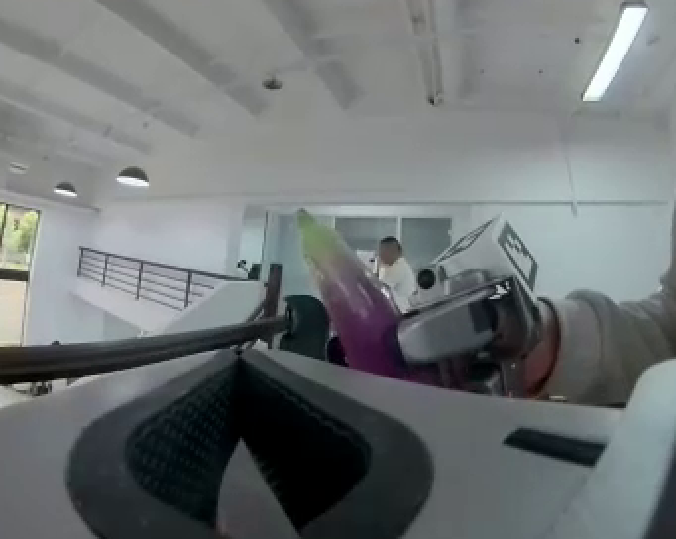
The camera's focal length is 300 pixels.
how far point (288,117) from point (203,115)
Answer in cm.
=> I get 154 cm.
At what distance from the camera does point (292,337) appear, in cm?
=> I'd say 129 cm.
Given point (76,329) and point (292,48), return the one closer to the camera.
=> I'd say point (292,48).
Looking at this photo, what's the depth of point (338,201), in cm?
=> The depth is 425 cm.
